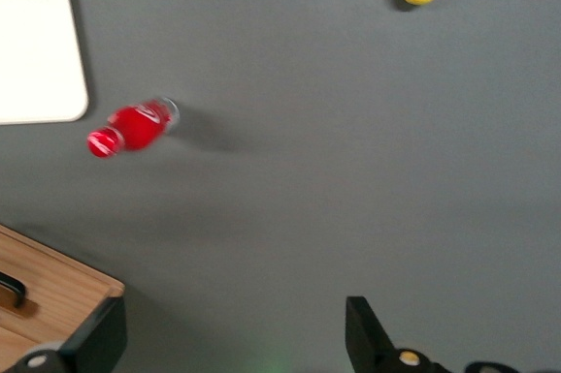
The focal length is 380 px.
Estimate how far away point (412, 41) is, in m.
0.48
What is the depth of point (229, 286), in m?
0.61
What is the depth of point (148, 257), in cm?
60.1
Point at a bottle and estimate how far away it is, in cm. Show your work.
Location: (139, 124)
Edges: (123, 107), (143, 147)
Size in pixels = √((143 − 123)² + (147 − 107)²) = 45 px
Physical size ≈ 5.1 cm
Distance = focal length × physical size ÷ size in pixels = 380 × 5.1 ÷ 45 = 43.1 cm
